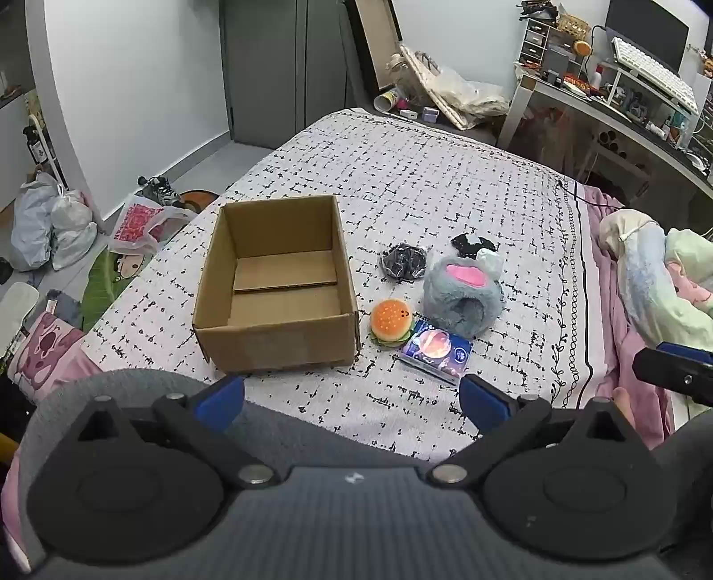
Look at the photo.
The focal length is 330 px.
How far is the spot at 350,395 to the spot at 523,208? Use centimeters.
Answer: 49.7 centimetres
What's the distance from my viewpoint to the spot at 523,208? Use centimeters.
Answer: It's roughly 57.5 centimetres from the lens.
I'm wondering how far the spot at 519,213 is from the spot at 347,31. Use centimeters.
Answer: Straight line: 77.2 centimetres.
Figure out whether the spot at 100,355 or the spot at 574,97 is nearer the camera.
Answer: The spot at 100,355, I think.
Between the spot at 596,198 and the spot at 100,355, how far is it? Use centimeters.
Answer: approx 105.3 centimetres
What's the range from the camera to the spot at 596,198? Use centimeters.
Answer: The camera is 65.0 centimetres from the spot at 596,198.
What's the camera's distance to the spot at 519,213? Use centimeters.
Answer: Close to 56.6 centimetres.
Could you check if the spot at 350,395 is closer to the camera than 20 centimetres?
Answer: no
